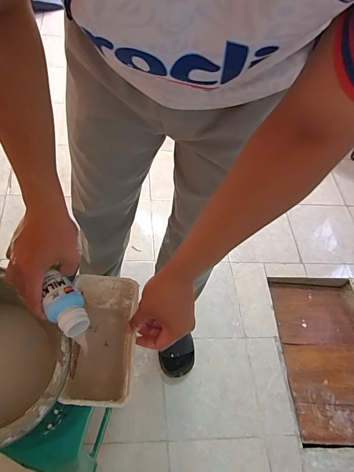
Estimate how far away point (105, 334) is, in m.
0.518
